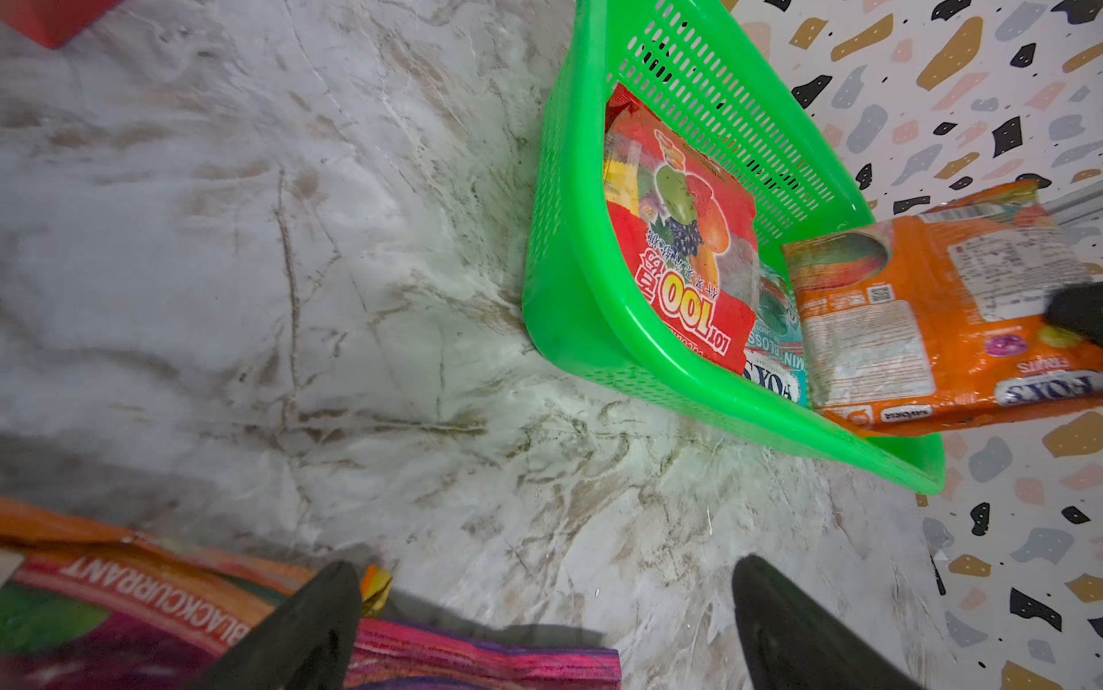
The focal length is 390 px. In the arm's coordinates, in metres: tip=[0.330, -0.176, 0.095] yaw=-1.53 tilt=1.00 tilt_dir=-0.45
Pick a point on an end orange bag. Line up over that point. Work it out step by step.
End orange bag: at (932, 348)
Spot straight below the gripper: (426, 557)
Offset right in the image ≈ 0.249 m
Offset up in the image ≈ 0.101 m
Image right, in the arm's axes = (cos(yaw), sin(yaw)) = (cos(-1.53), sin(-1.53)) = (0.041, -0.999)
Image up, in the arm's axes = (-sin(yaw), cos(yaw)) = (0.999, 0.041)
Move = offset right × image right + offset up × image up = 0.249 × (0.041, -0.999) + 0.101 × (0.999, 0.041) = (0.111, -0.245) m
Target = tip + move = (0.330, -0.176) + (0.111, -0.245) = (0.441, -0.421) m
Length of the move = √(0.111² + (-0.245)²) = 0.269 m
Lined up before the move (within 0.02 m)? 0.269 ≥ 0.02, so no
